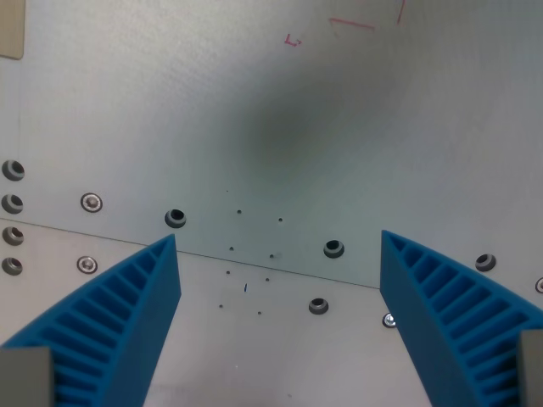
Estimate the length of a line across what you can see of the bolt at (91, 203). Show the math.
Real size ≈ 1.9 cm
Opposite edges: (81, 203), (102, 203)
Size in the image = 102 - 81 = 21 px
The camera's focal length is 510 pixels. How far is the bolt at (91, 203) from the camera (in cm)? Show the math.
Distance from the camera = focal length · real size / size in the image = 510 · 1.9 / 21 = 46.1 cm
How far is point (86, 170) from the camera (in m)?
0.461
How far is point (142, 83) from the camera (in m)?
0.427
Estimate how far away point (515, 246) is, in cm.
50.1
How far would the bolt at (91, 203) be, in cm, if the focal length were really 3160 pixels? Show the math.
Distance from the camera = focal length · real size / size in the image = 3160 · 1.9 / 21 = 285.9 cm
